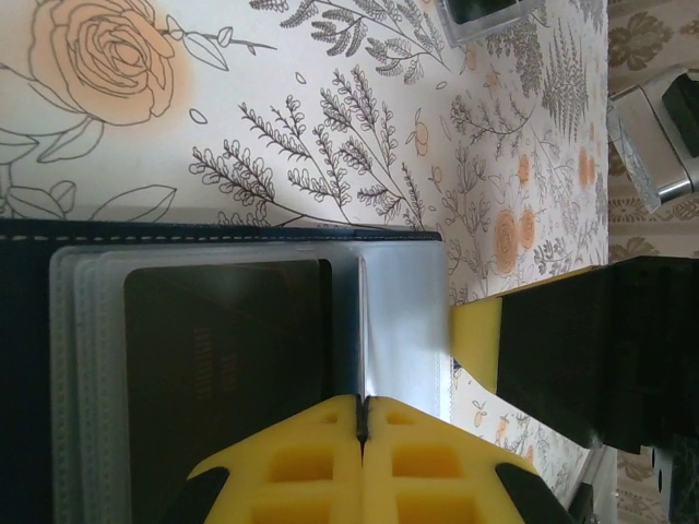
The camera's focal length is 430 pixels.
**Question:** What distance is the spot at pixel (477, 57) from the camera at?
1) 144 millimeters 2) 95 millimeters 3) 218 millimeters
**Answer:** 3

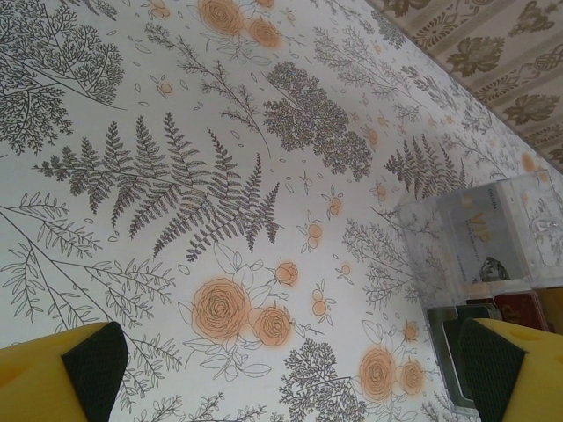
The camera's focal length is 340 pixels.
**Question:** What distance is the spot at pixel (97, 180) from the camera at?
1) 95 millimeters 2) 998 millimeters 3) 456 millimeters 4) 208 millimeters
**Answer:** 4

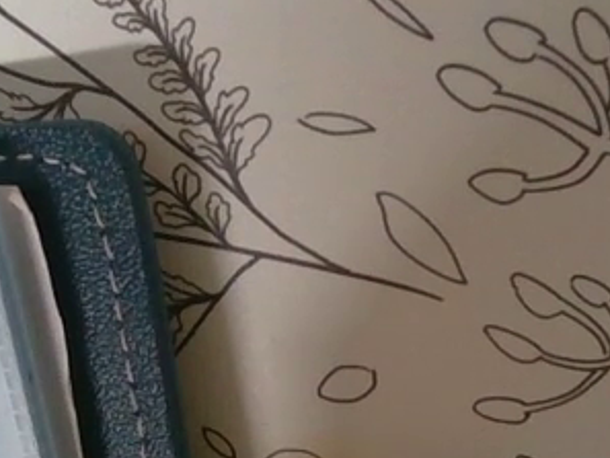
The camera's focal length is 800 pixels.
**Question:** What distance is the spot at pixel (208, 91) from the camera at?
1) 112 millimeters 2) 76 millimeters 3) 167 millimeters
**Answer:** 2

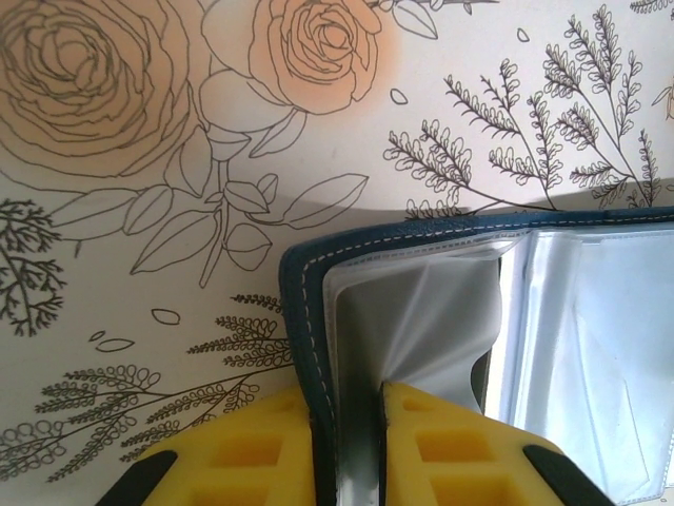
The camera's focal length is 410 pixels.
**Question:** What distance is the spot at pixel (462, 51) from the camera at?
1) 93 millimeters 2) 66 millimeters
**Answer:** 1

